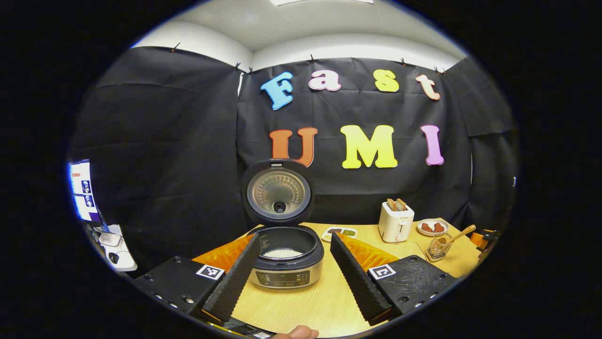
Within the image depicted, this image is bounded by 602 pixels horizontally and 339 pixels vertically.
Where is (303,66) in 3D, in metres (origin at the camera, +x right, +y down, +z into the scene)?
(0.019, -0.930, 0.914)

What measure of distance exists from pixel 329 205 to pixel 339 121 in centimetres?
60.1

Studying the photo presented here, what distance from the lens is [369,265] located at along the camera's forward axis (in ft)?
0.260

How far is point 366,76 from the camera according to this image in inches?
31.68

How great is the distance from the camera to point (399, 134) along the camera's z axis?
0.781 meters

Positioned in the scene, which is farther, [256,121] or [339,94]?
[256,121]

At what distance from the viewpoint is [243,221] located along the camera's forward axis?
101.9cm

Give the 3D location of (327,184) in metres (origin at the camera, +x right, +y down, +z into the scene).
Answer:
(0.161, 0.098, 0.902)

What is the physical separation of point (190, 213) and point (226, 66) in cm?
124.8

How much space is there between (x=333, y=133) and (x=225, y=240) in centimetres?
110.6

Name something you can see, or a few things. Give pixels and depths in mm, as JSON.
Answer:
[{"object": "rice cooker", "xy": [286, 264], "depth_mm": 274}]

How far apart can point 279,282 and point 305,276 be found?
6.5cm

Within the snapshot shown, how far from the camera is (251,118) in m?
0.989

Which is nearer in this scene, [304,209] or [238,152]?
[304,209]

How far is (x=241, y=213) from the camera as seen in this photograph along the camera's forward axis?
1007 millimetres

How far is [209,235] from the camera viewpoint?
0.767 metres

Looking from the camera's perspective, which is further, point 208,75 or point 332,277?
point 208,75

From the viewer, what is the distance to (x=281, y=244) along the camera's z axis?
462mm
